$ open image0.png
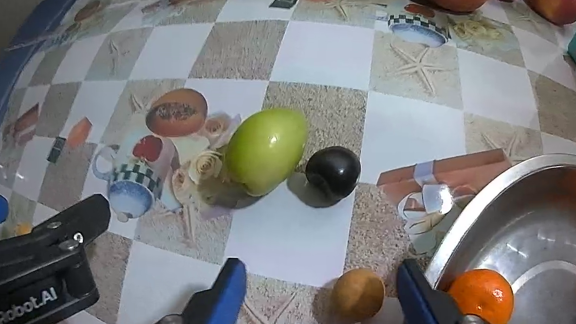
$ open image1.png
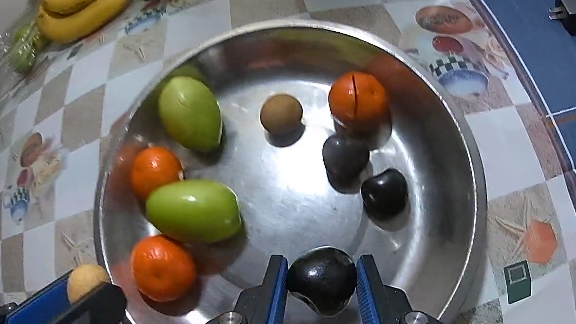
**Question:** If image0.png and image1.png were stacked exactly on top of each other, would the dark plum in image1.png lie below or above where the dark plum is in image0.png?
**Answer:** below

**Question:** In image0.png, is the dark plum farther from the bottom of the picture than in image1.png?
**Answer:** yes

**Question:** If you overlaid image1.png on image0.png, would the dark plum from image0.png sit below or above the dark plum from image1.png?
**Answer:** above

